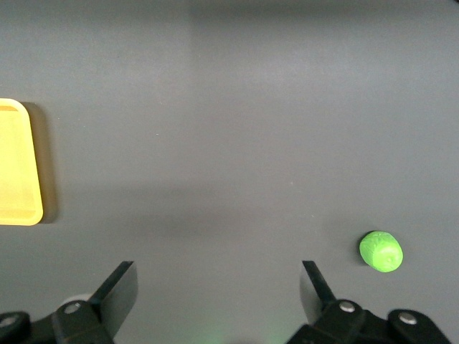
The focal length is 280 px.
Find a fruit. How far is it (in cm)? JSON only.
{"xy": [381, 251], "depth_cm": 53.5}
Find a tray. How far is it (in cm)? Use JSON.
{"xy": [32, 208], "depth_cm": 60.9}
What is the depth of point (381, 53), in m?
0.512
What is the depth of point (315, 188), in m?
0.575
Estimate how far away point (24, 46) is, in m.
0.535
